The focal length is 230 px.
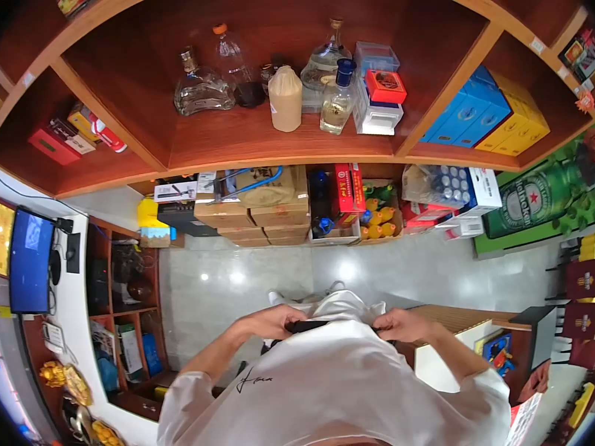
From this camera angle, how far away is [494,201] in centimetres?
91.8

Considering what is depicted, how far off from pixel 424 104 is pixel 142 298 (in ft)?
5.77

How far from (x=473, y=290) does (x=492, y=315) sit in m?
1.09

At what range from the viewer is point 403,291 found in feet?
5.41

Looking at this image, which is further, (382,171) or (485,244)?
(485,244)

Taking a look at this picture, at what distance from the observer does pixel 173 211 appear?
1.09 meters

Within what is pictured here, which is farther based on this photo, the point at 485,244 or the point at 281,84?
the point at 485,244

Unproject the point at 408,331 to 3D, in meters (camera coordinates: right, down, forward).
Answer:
(0.212, 0.210, 0.368)

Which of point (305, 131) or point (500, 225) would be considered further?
point (500, 225)

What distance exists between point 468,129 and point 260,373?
760 mm

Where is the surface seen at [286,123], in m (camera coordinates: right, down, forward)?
(-0.028, -0.245, 0.533)

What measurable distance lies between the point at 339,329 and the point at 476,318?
0.91m

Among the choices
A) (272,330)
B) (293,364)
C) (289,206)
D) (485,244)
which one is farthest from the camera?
(485,244)

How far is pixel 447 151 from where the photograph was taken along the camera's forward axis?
2.279ft

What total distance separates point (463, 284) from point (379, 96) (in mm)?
1918

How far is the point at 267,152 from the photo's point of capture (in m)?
0.61

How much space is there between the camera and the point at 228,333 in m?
0.38

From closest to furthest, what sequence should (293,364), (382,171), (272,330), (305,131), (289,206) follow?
(293,364)
(272,330)
(305,131)
(289,206)
(382,171)

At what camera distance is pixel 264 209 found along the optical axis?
2.806ft

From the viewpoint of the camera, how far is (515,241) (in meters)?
1.06

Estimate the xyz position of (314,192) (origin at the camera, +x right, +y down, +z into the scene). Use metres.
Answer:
(0.098, -0.175, 1.306)

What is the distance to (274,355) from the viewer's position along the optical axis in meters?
0.32

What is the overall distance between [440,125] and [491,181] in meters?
0.87
